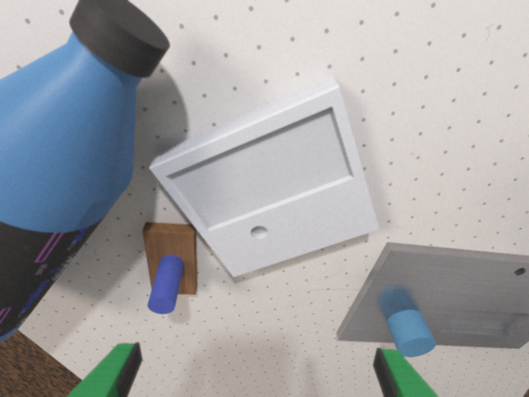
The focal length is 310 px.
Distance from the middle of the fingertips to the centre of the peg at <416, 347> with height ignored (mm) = 204
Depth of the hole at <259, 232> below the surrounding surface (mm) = 5
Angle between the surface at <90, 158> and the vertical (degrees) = 49
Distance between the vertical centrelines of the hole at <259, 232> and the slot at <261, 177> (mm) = 41
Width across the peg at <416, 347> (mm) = 31
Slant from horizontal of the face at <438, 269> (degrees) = 0
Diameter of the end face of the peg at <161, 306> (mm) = 16
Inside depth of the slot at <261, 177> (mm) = 4
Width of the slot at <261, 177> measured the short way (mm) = 45
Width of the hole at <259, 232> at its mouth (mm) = 11
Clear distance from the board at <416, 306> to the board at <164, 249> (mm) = 134
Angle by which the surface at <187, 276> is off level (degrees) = 0
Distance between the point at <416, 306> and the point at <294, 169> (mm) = 183
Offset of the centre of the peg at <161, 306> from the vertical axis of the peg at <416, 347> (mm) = 208
